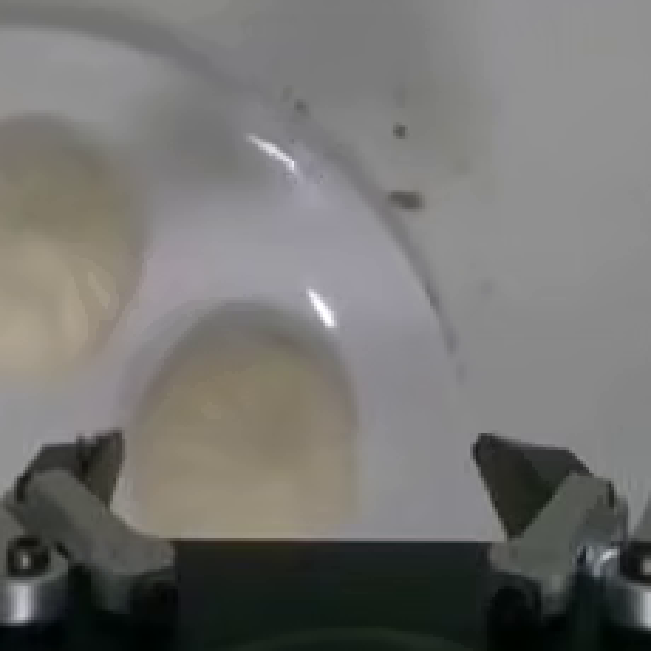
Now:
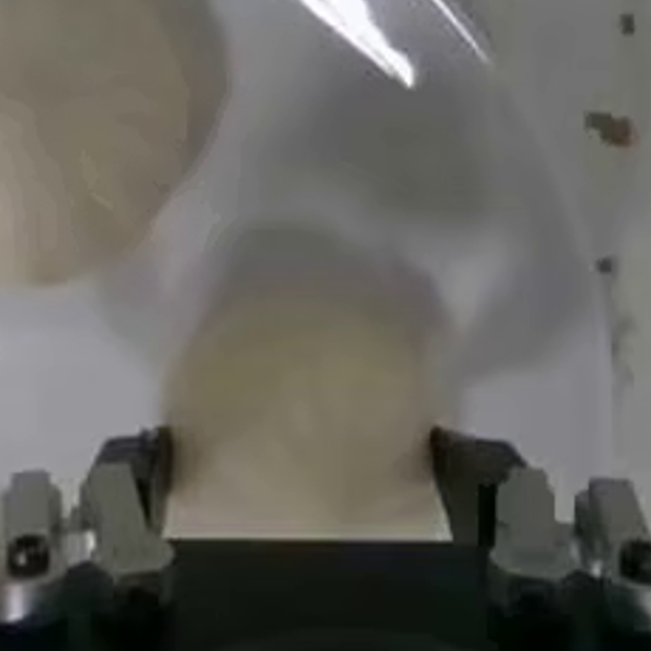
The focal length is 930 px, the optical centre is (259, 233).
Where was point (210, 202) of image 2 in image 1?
[156, 295]
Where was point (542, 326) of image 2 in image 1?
[397, 339]
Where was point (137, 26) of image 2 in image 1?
[87, 180]
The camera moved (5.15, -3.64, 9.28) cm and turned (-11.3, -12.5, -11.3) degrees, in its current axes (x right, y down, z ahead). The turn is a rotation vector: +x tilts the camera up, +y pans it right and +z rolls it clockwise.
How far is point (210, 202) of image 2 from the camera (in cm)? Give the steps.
In image 1: (156, 295)
Lens distortion: small
Without the rotation = (156, 295) rotated by (11.3, 12.5, 11.3) degrees = (367, 110)
Parallax in x = 367 − 210 = 157 px
Pixels from centre = 367 − 259 = 108 px
Depth = (focal length × move right − pixels from centre × move ahead) / parallax = (930 × 5.15 − 108 × 9.28) / 157 = (4789.5 − 1002.24) / 157 = 3787.26 / 157 = 24.1 cm
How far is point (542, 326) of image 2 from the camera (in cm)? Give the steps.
In image 1: (397, 339)
Lens distortion: small
Without the rotation = (397, 339) rotated by (11.3, 12.5, 11.3) degrees = (606, 203)
Parallax in y = 203 − 326 = -123 px
Pixels from centre = 203 − 233 = -30 px
Depth = (focal length × move down − pixels from centre × move ahead) / parallax = (930 × (-3.64) − (-30) × 9.28) / (-123) = (-3385.2 − (-278.4)) / (-123) = -3106.8 / (-123) = 25.3 cm
